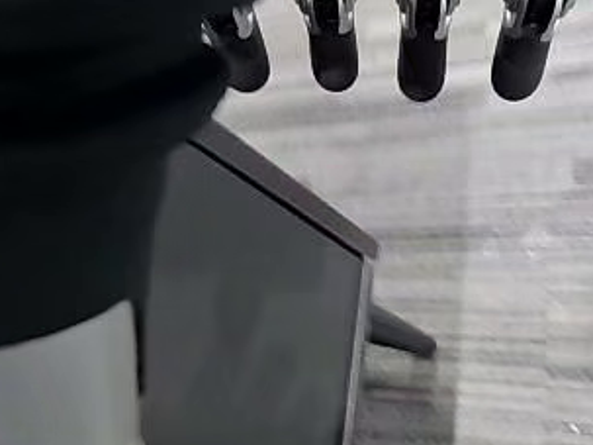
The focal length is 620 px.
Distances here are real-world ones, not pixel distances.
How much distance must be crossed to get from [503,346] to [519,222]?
0.13 meters

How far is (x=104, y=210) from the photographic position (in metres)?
0.07

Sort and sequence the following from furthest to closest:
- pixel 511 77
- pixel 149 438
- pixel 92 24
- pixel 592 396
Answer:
pixel 592 396 > pixel 149 438 > pixel 511 77 > pixel 92 24

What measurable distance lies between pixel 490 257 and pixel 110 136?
602mm

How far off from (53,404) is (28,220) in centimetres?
2.3

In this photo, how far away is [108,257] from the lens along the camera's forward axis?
0.07 m

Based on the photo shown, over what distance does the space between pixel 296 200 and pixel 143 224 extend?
26.9cm

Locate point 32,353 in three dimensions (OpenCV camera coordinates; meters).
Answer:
(-0.027, 0.014, 0.068)

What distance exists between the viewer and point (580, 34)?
653 mm

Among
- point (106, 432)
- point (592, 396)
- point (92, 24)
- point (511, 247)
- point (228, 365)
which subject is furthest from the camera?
point (511, 247)

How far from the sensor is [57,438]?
0.07 meters

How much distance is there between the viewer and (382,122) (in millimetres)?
747

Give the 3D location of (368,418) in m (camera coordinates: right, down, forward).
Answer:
(0.076, 0.204, 0.632)

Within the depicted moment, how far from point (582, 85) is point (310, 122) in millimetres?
337

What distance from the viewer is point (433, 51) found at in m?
0.18

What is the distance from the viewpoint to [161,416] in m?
0.25

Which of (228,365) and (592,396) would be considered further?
(592,396)

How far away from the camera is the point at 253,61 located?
0.16 m

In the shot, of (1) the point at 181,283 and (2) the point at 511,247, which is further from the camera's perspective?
(2) the point at 511,247

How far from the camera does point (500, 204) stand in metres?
0.63

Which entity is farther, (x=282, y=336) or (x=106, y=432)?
(x=282, y=336)

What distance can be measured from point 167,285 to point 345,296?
0.17 m

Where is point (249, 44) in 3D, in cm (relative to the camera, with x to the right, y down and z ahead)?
(-1.1, -4.3, 15.1)
